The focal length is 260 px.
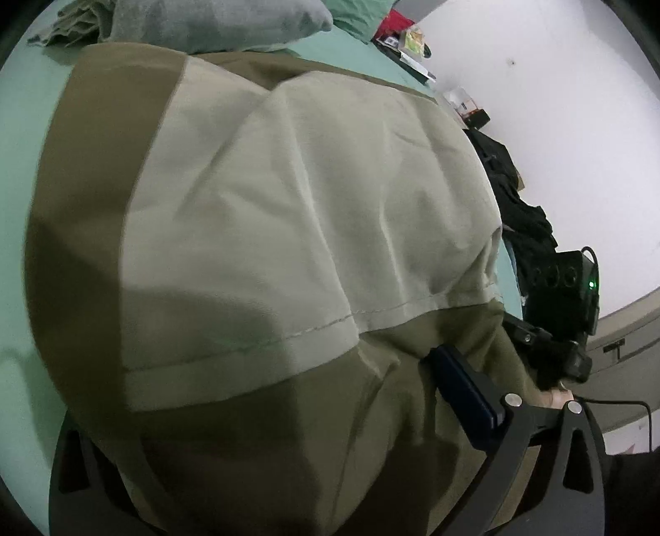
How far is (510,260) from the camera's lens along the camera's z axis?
54.6 cm

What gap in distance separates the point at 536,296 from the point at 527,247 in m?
0.132

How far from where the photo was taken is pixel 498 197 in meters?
0.551

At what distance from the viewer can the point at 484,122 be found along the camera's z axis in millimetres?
1675

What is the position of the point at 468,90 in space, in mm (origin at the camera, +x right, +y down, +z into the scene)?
(1259, -1608, 1659)

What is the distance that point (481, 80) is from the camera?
1.533 m

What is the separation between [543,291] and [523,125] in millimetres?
2000

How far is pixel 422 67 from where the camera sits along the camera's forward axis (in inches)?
36.23

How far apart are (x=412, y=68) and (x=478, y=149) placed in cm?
66.3

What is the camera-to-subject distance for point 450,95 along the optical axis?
1669 millimetres

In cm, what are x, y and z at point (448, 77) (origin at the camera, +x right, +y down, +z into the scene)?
(100.6, -160.8, 155.3)

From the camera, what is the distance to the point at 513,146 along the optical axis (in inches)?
63.99

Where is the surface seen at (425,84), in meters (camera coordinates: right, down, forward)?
(0.495, -0.948, 1.012)

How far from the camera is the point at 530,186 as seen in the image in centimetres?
155.1

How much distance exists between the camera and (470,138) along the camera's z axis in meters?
0.633

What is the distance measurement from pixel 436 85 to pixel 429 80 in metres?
0.980
